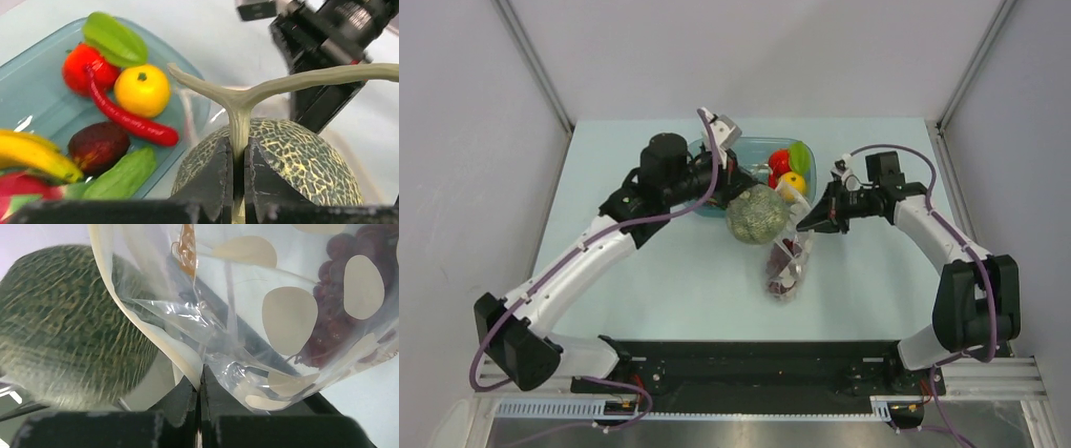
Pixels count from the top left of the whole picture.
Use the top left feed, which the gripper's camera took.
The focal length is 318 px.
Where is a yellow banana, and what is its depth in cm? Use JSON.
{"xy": [21, 153], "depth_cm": 35.0}
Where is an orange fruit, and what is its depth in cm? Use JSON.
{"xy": [141, 90], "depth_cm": 42.6}
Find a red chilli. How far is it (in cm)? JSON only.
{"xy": [127, 118], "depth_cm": 42.6}
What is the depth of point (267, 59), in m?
0.573
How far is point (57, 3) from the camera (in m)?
0.553
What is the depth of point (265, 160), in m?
0.114
